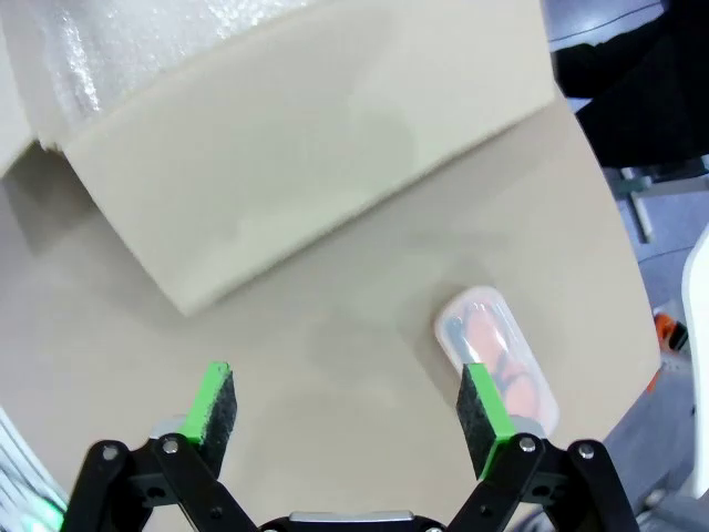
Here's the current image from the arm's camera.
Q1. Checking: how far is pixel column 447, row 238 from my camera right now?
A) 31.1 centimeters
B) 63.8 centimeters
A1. A

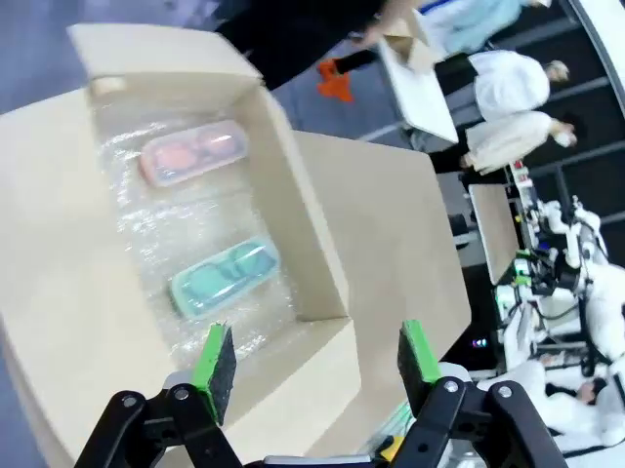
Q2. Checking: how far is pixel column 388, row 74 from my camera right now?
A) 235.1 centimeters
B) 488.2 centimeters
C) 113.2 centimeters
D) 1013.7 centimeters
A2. C

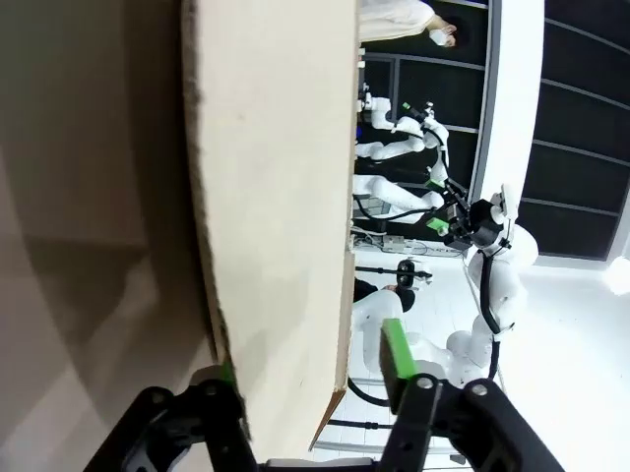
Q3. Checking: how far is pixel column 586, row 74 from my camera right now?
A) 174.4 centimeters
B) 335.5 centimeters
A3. B

